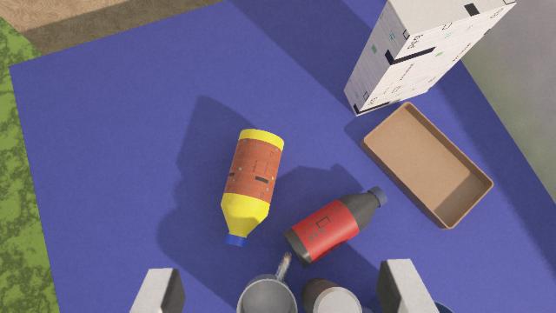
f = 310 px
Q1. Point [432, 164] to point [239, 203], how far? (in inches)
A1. 13 in

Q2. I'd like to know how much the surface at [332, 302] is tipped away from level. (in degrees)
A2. 0 degrees

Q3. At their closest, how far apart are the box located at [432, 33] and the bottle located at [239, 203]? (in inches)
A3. 6 in

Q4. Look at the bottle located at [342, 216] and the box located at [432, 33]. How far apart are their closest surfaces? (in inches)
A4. 5 in

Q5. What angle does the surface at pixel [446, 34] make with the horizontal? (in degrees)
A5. 90 degrees

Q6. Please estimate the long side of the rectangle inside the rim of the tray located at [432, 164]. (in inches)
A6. 7 in

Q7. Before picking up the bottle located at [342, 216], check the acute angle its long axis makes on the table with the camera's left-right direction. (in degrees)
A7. 31 degrees

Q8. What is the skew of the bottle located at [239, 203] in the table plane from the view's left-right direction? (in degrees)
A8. 77 degrees

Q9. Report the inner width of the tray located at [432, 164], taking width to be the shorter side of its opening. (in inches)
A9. 4 in

